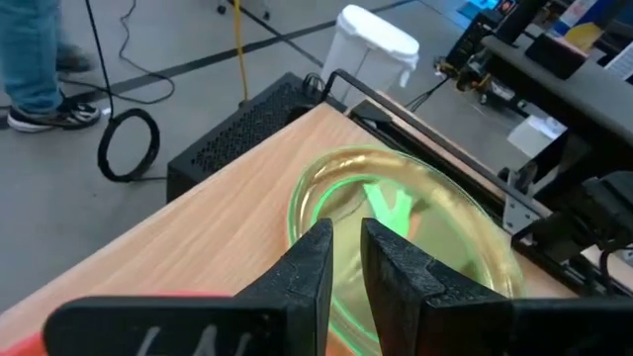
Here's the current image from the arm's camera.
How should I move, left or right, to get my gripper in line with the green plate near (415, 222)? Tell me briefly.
Confirmed: right.

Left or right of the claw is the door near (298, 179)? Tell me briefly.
I can't find the door in this picture.

